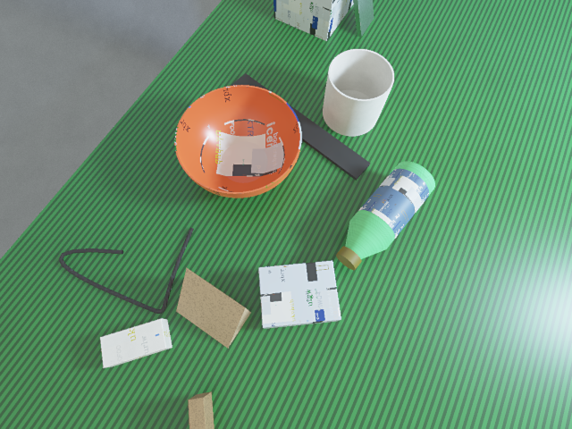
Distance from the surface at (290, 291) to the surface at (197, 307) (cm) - 11 cm
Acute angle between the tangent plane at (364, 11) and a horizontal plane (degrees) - 71 deg
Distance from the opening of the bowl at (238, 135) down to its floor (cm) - 7 cm
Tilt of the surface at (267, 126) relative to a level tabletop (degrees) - 46 deg
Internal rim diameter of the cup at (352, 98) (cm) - 9 cm
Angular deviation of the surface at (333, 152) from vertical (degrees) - 90 deg
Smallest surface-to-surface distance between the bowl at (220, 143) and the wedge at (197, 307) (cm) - 10 cm
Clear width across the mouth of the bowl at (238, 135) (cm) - 16 cm
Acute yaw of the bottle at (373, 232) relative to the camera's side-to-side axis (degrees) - 49 deg
